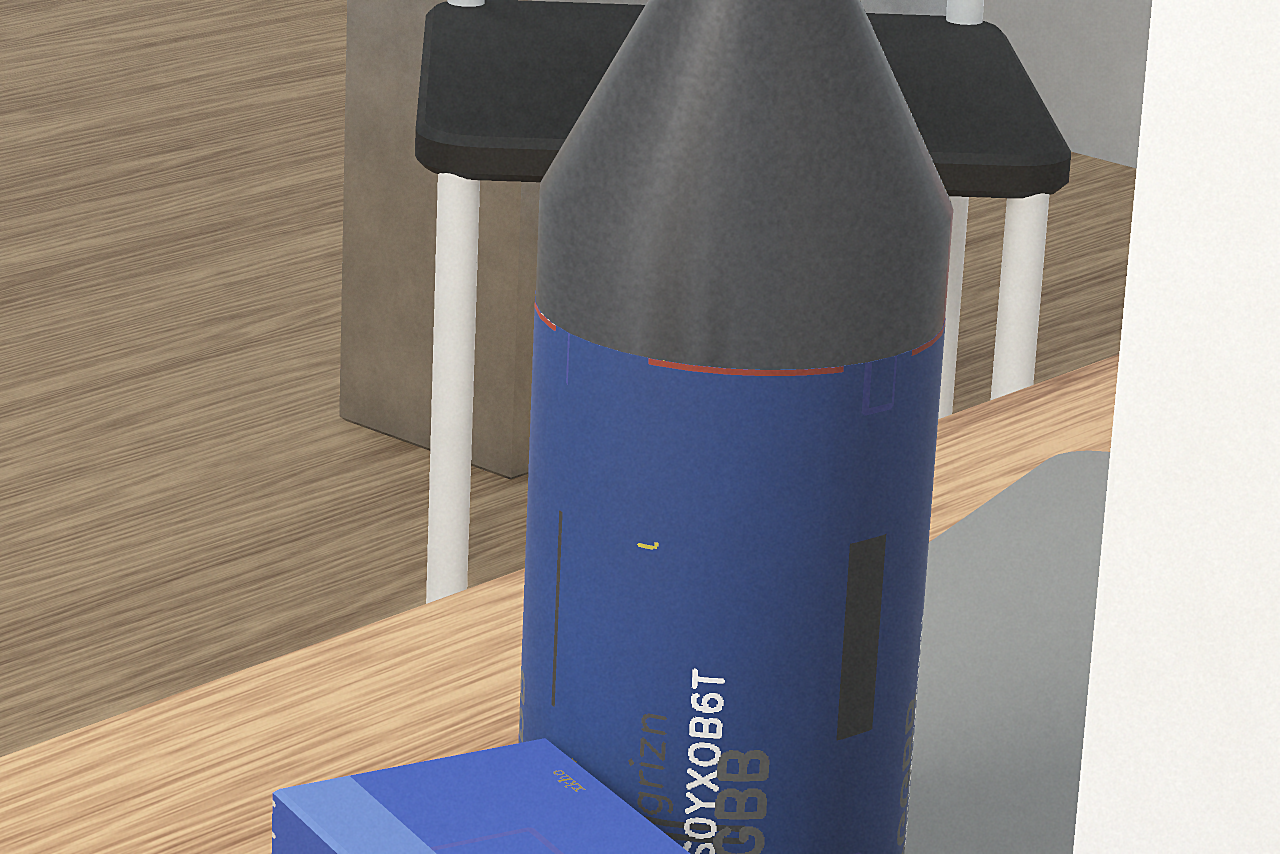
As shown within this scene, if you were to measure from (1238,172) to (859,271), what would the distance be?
11.9cm

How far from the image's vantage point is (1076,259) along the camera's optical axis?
3.822 m

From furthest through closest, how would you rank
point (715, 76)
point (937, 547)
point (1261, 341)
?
1. point (937, 547)
2. point (715, 76)
3. point (1261, 341)

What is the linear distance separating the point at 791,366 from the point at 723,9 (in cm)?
5.1

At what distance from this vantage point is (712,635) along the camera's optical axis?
52.5cm

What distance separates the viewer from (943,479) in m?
0.769

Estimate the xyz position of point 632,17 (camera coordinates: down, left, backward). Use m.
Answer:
(-0.308, 0.006, -2.743)

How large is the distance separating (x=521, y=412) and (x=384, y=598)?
0.305 metres

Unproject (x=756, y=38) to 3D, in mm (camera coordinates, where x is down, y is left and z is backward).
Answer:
(-54, -16, -510)

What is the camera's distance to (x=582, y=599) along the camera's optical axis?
1.746ft

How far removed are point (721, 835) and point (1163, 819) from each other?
0.402 ft

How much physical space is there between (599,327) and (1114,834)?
125mm

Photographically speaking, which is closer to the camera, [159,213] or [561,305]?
[561,305]

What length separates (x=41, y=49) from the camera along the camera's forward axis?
14.712 feet

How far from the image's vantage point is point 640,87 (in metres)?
0.516

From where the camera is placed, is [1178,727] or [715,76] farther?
[715,76]

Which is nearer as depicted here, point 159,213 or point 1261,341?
point 1261,341

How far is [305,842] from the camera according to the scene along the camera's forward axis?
51.5cm

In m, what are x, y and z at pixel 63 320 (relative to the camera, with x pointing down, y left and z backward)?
(-0.101, 0.549, -3.473)

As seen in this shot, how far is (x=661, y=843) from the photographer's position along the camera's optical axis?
51.2cm

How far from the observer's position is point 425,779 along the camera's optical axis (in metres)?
0.528

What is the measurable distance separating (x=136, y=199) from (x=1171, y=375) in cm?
352.6

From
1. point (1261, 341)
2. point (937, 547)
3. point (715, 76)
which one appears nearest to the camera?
point (1261, 341)
